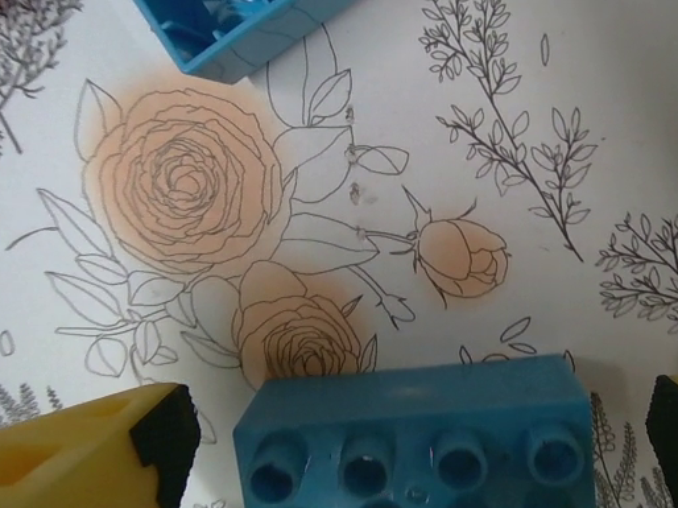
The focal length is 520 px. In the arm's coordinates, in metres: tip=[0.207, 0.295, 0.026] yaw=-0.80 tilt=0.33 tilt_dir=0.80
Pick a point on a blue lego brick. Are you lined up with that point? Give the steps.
Blue lego brick: at (458, 445)
Spot straight below the gripper: (423, 404)
Offset right in the image ≈ 0.006 m
Offset up in the image ≈ -0.005 m
Image right, in the arm's axes = (cos(yaw), sin(yaw)) = (cos(-0.80), sin(-0.80)) = (0.697, -0.717)
Image up, in the arm's axes = (-sin(yaw), cos(yaw)) = (0.717, 0.697)
Move = offset right * image right + offset up * image up = 0.006 * (0.697, -0.717) + (-0.005) * (0.717, 0.697) = (0.001, -0.008) m
Target = tip + move = (0.207, 0.295) + (0.001, -0.008) = (0.208, 0.287) m
Distance to move = sqrt(0.001^2 + (-0.008)^2) = 0.008 m
Lined up (within 0.02 m)? 0.008 < 0.02, so yes
